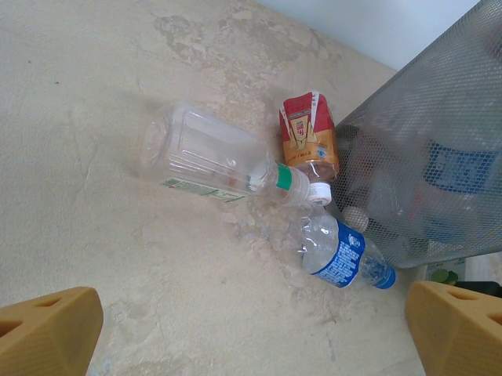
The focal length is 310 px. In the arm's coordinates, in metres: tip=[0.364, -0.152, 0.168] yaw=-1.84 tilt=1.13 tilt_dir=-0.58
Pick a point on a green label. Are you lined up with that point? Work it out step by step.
Green label: at (225, 196)
Going straight down, the gripper lands at: (125, 342)
Error right in the image ≈ 0.051 m
Error up in the image ≈ 0.114 m
Image right, in the arm's axes = (cos(yaw), sin(yaw)) = (cos(-1.84), sin(-1.84)) = (-0.266, -0.964)
Image up, in the arm's axes = (-sin(yaw), cos(yaw)) = (0.964, -0.266)
Move = error right × image right + error up × image up = 0.051 × (-0.266, -0.964) + 0.114 × (0.964, -0.266) = (0.096, -0.079) m
New position = tip + move = (0.364, -0.152) + (0.096, -0.079) = (0.460, -0.231) m
Distance to move = √(0.096² + (-0.079)²) = 0.124 m
Lined up (within 0.02 m)? 0.124 ≥ 0.02, so no
